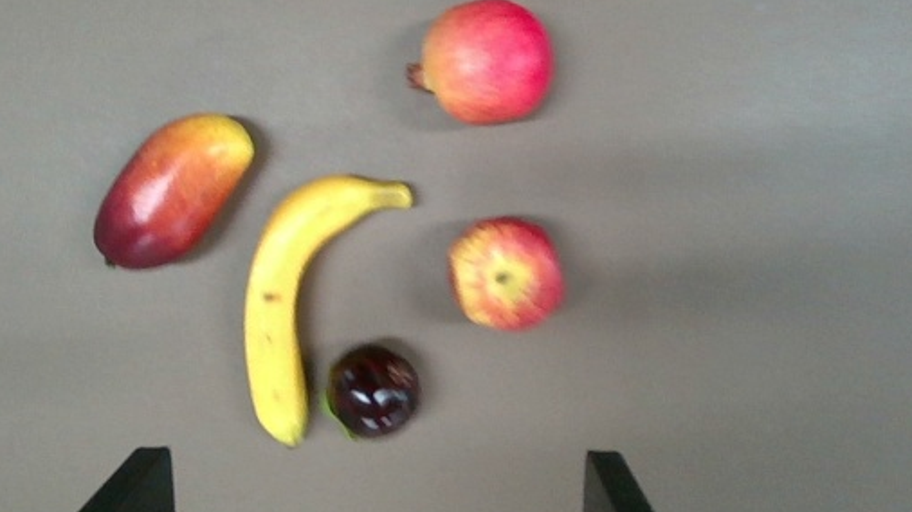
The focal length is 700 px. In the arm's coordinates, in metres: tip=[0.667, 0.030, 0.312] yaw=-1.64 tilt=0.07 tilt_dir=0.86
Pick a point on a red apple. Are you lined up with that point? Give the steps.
Red apple: pixel (507, 276)
Where the gripper would land: (434, 292)
Gap right in the picture ≈ 0.046 m
Gap up in the picture ≈ 0.018 m
Picture right, in the arm's axes = (cos(yaw), sin(yaw)) = (cos(-1.64), sin(-1.64)) = (-0.069, -0.998)
Picture up, in the arm's axes = (-sin(yaw), cos(yaw)) = (0.998, -0.069)
Move = gap right × picture right + gap up × picture up = 0.046 × (-0.069, -0.998) + 0.018 × (0.998, -0.069) = (0.015, -0.047) m
Goal = tip + move = (0.667, 0.030) + (0.015, -0.047) = (0.682, -0.017) m
Length of the move = √(0.015² + (-0.047)²) = 0.049 m
Lined up (within 0.02 m)? 0.049 ≥ 0.02, so no
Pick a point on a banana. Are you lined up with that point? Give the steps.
Banana: pixel (327, 204)
Where the gripper would land: (434, 292)
Gap right in the picture ≈ -0.065 m
Gap up in the picture ≈ 0.063 m
Picture right, in the arm's axes = (cos(yaw), sin(yaw)) = (cos(-1.64), sin(-1.64)) = (-0.069, -0.998)
Picture up, in the arm's axes = (-sin(yaw), cos(yaw)) = (0.998, -0.069)
Move = gap right × picture right + gap up × picture up = -0.065 × (-0.069, -0.998) + 0.063 × (0.998, -0.069) = (0.067, 0.061) m
Goal = tip + move = (0.667, 0.030) + (0.067, 0.061) = (0.734, 0.091) m
Length of the move = √(0.067² + 0.061²) = 0.091 m
Lined up (within 0.02 m)? 0.091 ≥ 0.02, so no
